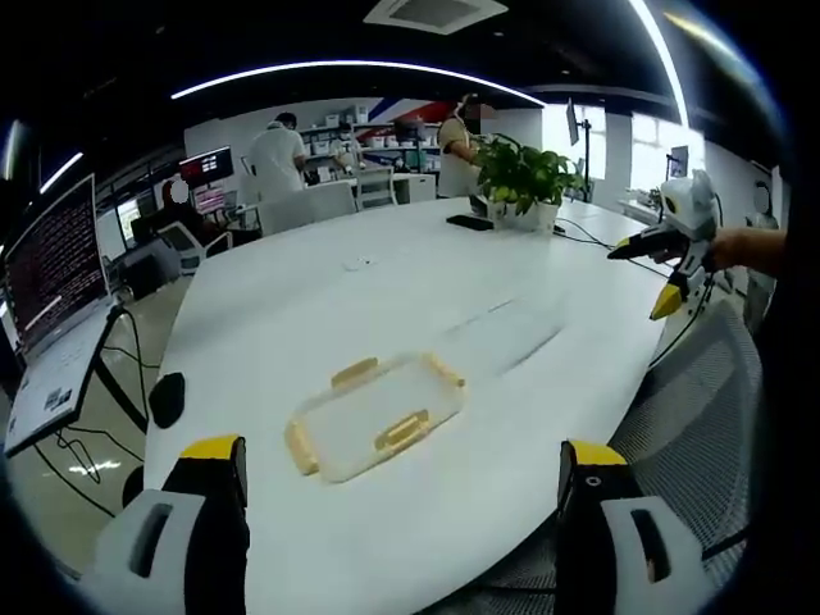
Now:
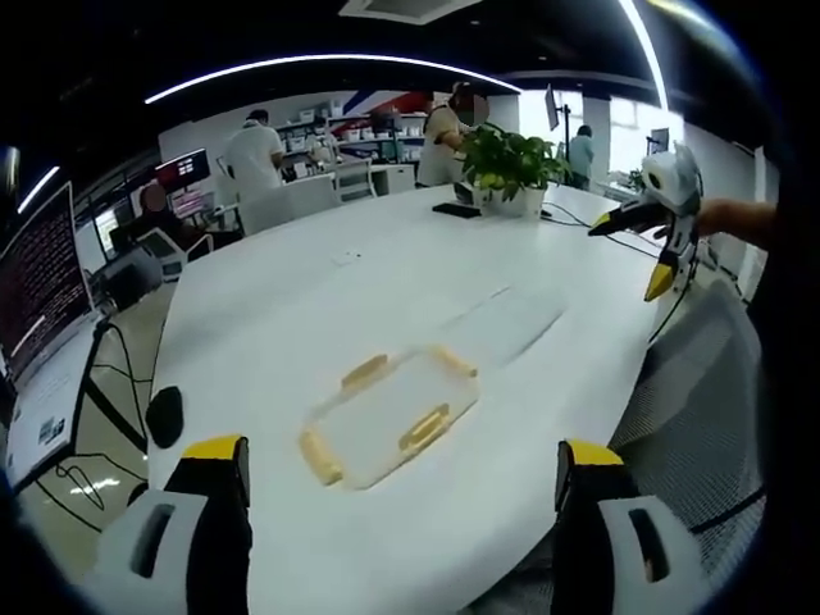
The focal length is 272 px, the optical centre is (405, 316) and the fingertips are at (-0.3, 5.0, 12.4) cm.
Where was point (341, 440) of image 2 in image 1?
[323, 434]
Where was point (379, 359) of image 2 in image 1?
[370, 362]
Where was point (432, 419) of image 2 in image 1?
[409, 423]
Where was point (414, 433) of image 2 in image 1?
[390, 435]
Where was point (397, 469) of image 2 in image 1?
[374, 467]
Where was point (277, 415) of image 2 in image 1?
[270, 407]
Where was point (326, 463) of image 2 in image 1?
[306, 454]
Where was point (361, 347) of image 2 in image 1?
[358, 350]
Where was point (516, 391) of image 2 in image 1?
[503, 403]
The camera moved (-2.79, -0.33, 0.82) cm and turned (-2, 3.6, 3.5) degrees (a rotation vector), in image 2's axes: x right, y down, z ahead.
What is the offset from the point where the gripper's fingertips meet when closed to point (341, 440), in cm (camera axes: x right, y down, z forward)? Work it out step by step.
In image 1: (323, 434)
Lens distortion: small
With the camera's turn undone = (323, 434) rotated by (2, -3.6, -3.5) degrees = (313, 430)
Disparity in x = 313 − 341 = -28 px
Pixels from centre = 313 − 405 = -92 px
Depth = (focal length × move right − pixels from centre × move ahead) ÷ disparity = (272 × (-2.79) − (-92) × 0.82) ÷ (-28) = (-758.88 − (-75.44)) ÷ (-28) = -683.44 ÷ (-28) = 24.4 cm
Right of the camera ≈ -6.3 cm
Down from the camera ≈ 12.2 cm
From the fingertips = (right, down, depth) − fingertips = (-6.3, 12.2, 24.4) − (-0.3, 5.0, 12.4) = (-6.0, 7.2, 12.0) cm
Between the fingers? no
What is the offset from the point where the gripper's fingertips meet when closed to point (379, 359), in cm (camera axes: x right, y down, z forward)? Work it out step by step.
In image 1: (370, 362)
Lens distortion: small
With the camera's turn undone = (370, 362) rotated by (2, -3.6, -3.5) degrees = (355, 355)
Disparity in x = 355 − 379 = -24 px
Pixels from centre = 355 − 405 = -50 px
Depth = (focal length × move right − pixels from centre × move ahead) ÷ disparity = (272 × (-2.79) − (-50) × 0.82) ÷ (-24) = (-758.88 − (-41)) ÷ (-24) = -717.88 ÷ (-24) = 29.9 cm
Right of the camera = (x − centre x) × depth ÷ focal length = (379 − 405) × 29.9 ÷ 272 = -2.9 cm
Down from the camera = (y − centre y) × depth ÷ focal length = (359 − 316) × 29.9 ÷ 272 = 4.7 cm
From the fingertips = (right, down, depth) − fingertips = (-2.9, 4.7, 29.9) − (-0.3, 5.0, 12.4) = (-2.6, -0.3, 17.5) cm
Between the fingers? no
